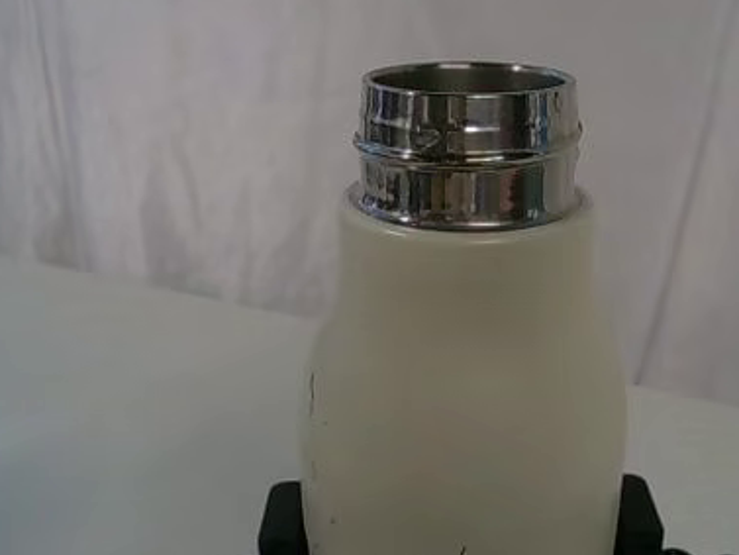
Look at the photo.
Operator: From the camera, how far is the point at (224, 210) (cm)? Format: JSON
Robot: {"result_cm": 64.4}
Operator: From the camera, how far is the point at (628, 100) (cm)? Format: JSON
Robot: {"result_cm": 45.9}
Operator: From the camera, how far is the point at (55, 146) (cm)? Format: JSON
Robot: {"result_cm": 71.1}
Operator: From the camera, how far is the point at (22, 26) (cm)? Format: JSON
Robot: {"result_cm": 68.1}
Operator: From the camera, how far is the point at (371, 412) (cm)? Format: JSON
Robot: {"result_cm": 14.0}
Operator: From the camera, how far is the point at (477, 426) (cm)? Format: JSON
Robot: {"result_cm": 13.5}
